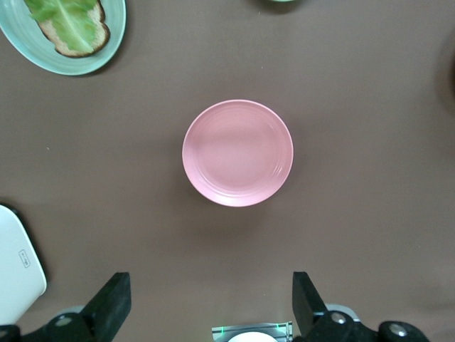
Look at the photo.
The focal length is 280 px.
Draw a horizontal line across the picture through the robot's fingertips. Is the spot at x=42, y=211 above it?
yes

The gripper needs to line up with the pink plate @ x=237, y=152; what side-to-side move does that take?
25 millimeters to the right

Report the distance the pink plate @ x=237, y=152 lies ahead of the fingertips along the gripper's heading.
355 millimeters

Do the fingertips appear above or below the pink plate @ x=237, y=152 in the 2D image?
below

